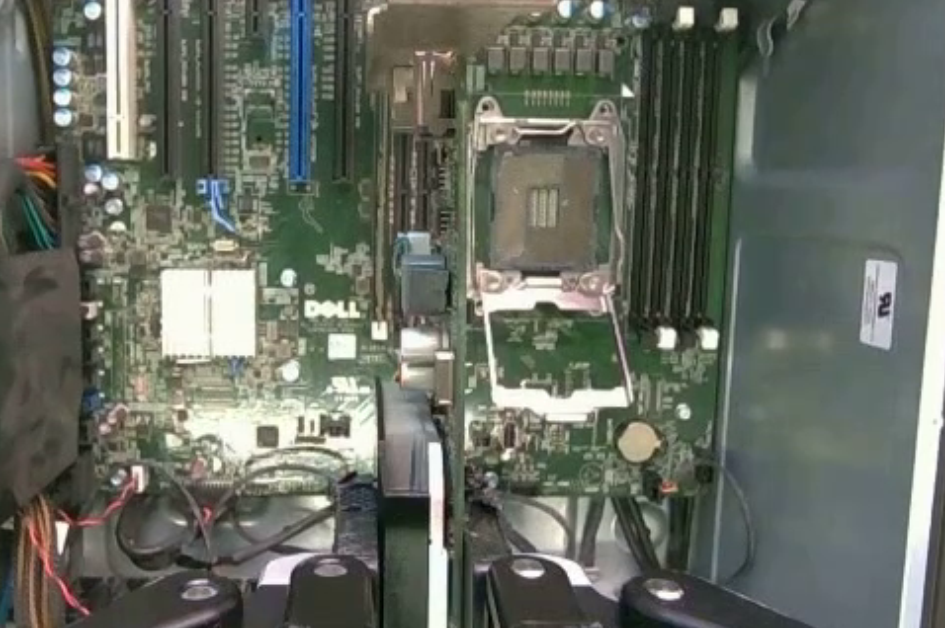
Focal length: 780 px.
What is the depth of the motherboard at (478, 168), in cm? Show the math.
Real size ≈ 30.7 cm
Opposite edges: (76, 168), (728, 168)
Size in pixels = 728 − 76 = 652 px
Distance from the camera = focal length × real size ÷ size in pixels = 780 × 30.7 ÷ 652 = 36.7 cm
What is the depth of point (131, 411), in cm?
37.7
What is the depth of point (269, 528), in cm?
38.3
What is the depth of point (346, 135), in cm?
36.3
